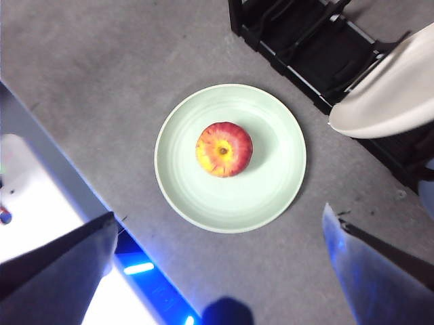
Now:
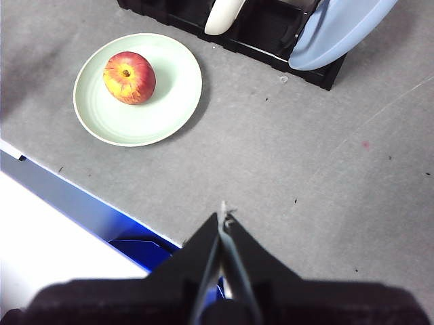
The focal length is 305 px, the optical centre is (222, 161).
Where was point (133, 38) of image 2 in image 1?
[236, 88]
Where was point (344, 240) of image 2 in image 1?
out of view
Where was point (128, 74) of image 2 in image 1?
[225, 154]
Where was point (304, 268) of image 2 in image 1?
out of view
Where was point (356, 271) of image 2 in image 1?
out of view
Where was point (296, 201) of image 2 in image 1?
out of view
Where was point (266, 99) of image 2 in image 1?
[372, 212]
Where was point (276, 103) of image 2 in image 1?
[382, 222]
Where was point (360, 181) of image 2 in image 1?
out of view
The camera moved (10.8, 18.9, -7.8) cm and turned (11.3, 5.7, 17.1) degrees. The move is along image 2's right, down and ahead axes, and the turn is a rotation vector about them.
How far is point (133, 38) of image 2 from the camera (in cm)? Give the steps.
Match in image 1: (236, 88)
Lens distortion: small
Without the rotation = (236, 88) rotated by (-11.3, -5.7, -17.1) degrees = (193, 152)
Parallax in y = 152 − 38 = 114 px
Pixels from centre = 152 − 161 = -9 px
Depth = (focal length × move down − pixels from centre × move ahead) ÷ parallax = (305 × 18.9 − (-9) × (-7.8)) ÷ 114 = (5764.5 − 70.2) ÷ 114 = 5694.3 ÷ 114 = 50.0 cm
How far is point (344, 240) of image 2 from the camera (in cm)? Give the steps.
Match in image 1: out of view, so can't triangulate
Estimated depth ≈ 40.4 cm
